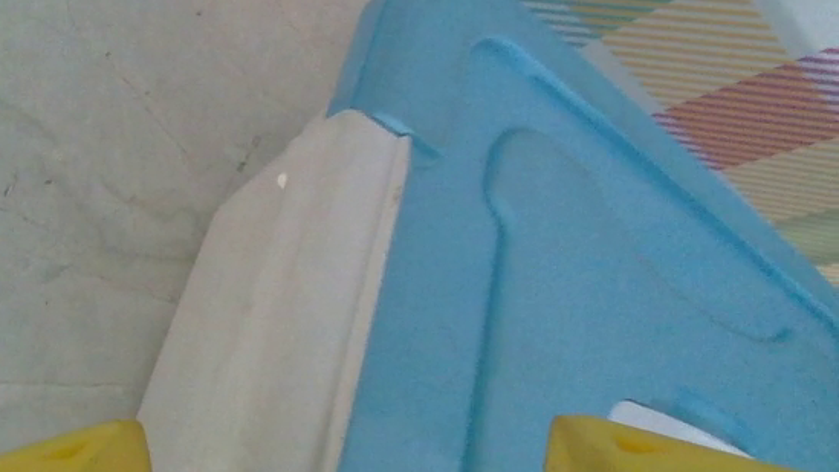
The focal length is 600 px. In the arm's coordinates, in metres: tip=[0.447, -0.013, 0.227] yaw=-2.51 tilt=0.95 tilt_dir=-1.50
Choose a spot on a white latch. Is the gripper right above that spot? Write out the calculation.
White latch: pixel (281, 342)
Where the gripper would land: (264, 442)
Gap right in the picture: about 0.004 m
Gap up in the picture: about 0.018 m
Picture right, in the arm's axes = (cos(yaw), sin(yaw)) = (cos(-2.51), sin(-2.51)) = (-0.807, -0.590)
Picture up, in the arm's axes = (-sin(yaw), cos(yaw)) = (0.590, -0.807)
Move = gap right * picture right + gap up * picture up = 0.004 * (-0.807, -0.590) + 0.018 * (0.590, -0.807) = (0.007, -0.017) m
Target = tip + move = (0.447, -0.013) + (0.007, -0.017) = (0.454, -0.030) m
Distance to move = sqrt(0.007^2 + (-0.017)^2) = 0.018 m
Lined up (within 0.02 m)? 0.018 < 0.02, so yes
